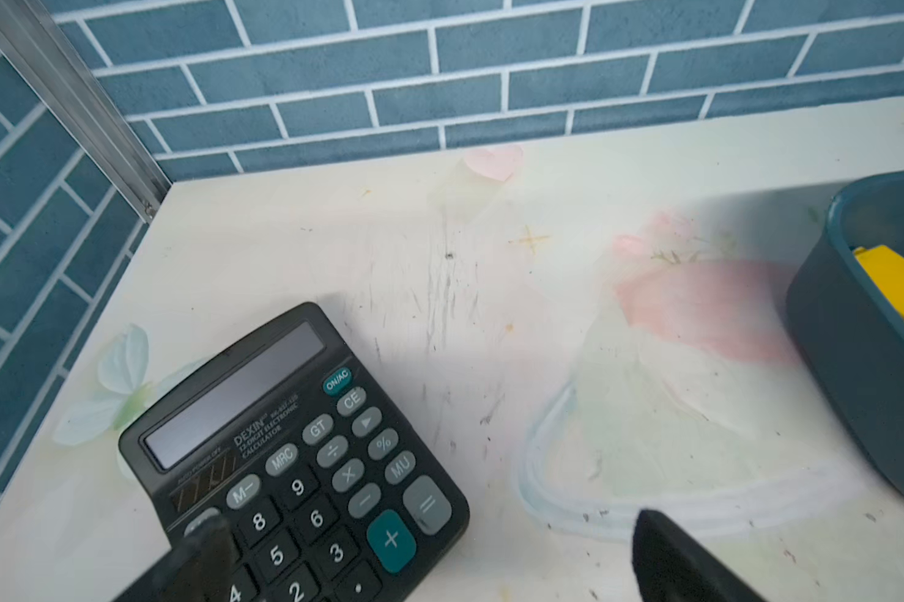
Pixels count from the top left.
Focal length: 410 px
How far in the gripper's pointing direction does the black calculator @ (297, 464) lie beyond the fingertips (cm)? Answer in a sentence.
The forward offset of the black calculator @ (297, 464) from the gripper's fingertips along the gripper's pointing direction is 8.7 centimeters.
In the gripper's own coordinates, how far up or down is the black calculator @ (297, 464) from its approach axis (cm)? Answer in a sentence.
For the arm to point straight at the black calculator @ (297, 464), its up/down shift in the gripper frame is 7.8 centimeters down.
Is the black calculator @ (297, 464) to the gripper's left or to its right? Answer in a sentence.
In this image, the black calculator @ (297, 464) sits on the gripper's left.
